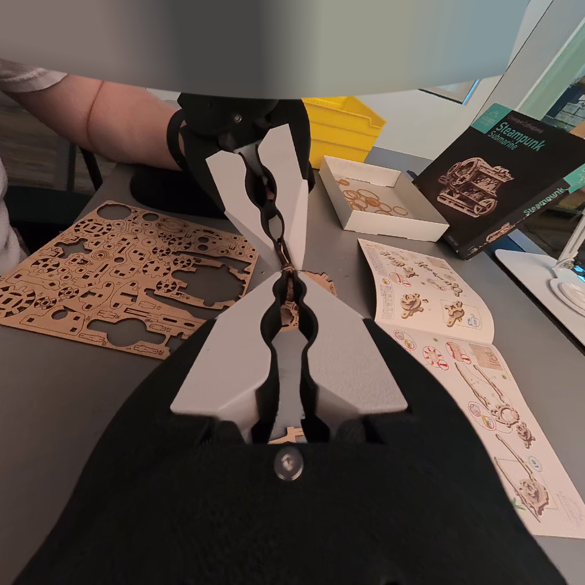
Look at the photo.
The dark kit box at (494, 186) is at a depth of 35.1 cm.
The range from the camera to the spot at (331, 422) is 7.3 cm.
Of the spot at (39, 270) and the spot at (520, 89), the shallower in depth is the spot at (39, 270).
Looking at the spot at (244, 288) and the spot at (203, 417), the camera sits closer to the spot at (203, 417).
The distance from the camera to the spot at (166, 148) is 28.9 cm.
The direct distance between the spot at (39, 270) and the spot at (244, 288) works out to 16.6 cm.
